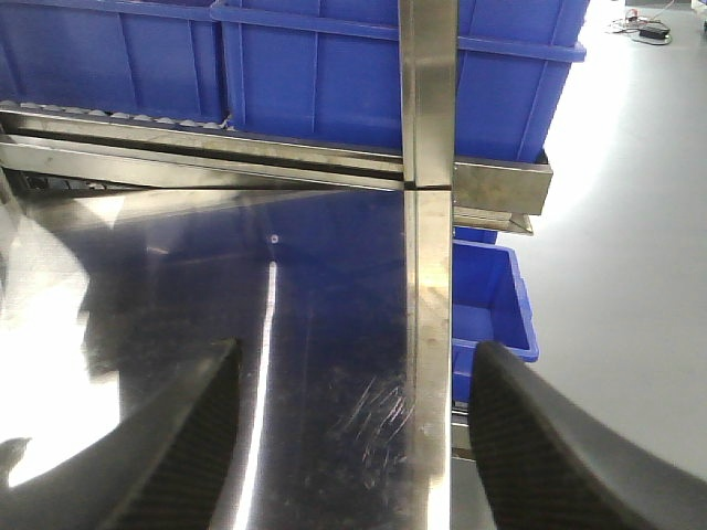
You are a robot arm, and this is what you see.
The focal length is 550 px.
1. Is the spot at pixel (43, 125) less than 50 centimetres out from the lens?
No
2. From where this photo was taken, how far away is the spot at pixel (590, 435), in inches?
3.2 inches
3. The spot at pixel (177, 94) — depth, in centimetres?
82.2 centimetres
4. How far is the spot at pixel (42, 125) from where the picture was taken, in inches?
30.8 inches
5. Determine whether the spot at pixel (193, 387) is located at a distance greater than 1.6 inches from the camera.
Yes
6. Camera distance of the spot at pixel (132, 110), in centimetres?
85.0 centimetres
